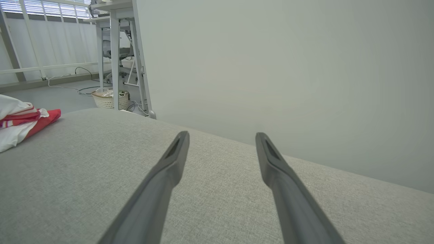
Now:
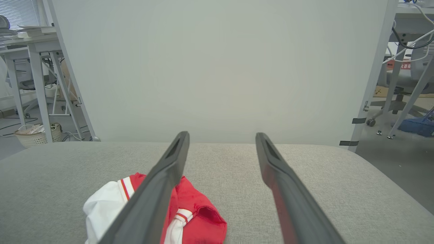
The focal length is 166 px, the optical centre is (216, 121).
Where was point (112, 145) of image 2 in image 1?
[158, 127]
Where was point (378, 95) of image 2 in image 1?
out of view
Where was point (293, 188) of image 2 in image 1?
on the gripper
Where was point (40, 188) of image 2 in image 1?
[57, 165]
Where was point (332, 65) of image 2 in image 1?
out of view
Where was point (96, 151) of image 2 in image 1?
[138, 131]
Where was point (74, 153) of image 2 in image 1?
[115, 127]
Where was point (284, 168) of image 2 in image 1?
on the gripper
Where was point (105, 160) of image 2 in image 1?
[143, 146]
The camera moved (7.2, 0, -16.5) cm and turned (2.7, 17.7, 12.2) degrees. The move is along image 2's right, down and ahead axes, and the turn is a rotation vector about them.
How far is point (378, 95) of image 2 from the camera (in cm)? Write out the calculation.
Match in image 1: out of view, so can't triangulate
Depth ≈ 159.8 cm
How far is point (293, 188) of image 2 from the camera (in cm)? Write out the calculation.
Match in image 1: it moves with the camera, so can't triangulate
Depth ≈ 6.8 cm
